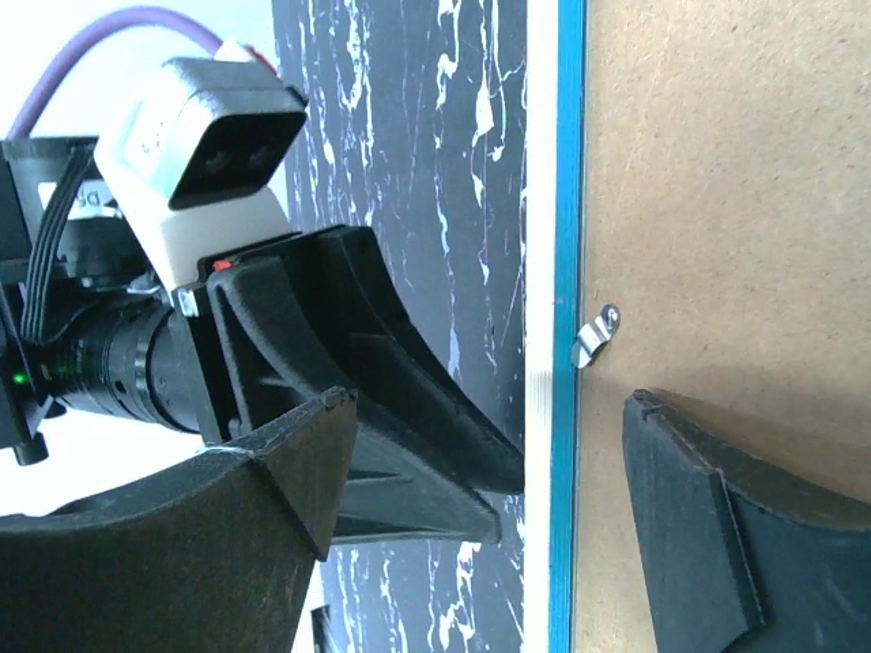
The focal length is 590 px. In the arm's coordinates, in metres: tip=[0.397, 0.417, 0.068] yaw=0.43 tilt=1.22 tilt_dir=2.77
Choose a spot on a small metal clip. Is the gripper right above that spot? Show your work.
Small metal clip: at (596, 332)
Where the gripper would land: (597, 386)
Error right in the picture ≈ 0.001 m
Error up in the picture ≈ 0.016 m
Picture right, in the arm's axes = (cos(yaw), sin(yaw)) = (cos(0.43), sin(0.43)) = (0.909, 0.417)
Picture up, in the arm's axes = (-sin(yaw), cos(yaw)) = (-0.417, 0.909)
Move = error right × picture right + error up × picture up = 0.001 × (0.909, 0.417) + 0.016 × (-0.417, 0.909) = (-0.006, 0.015) m
Goal = tip + move = (0.397, 0.417) + (-0.006, 0.015) = (0.391, 0.432) m
Length of the move = √((-0.006)² + 0.015²) = 0.016 m
Lined up (within 0.02 m)? 0.016 < 0.02, so yes
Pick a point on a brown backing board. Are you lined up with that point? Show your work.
Brown backing board: at (840, 143)
Where the gripper would land: (597, 386)
Error right in the picture ≈ 0.067 m
Error up in the picture ≈ 0.056 m
Picture right, in the arm's axes = (cos(yaw), sin(yaw)) = (cos(0.43), sin(0.43)) = (0.909, 0.417)
Picture up, in the arm's axes = (-sin(yaw), cos(yaw)) = (-0.417, 0.909)
Move = error right × picture right + error up × picture up = 0.067 × (0.909, 0.417) + 0.056 × (-0.417, 0.909) = (0.038, 0.079) m
Goal = tip + move = (0.397, 0.417) + (0.038, 0.079) = (0.435, 0.496) m
Length of the move = √(0.038² + 0.079²) = 0.088 m
Lined up (within 0.02 m)? 0.088 ≥ 0.02, so no
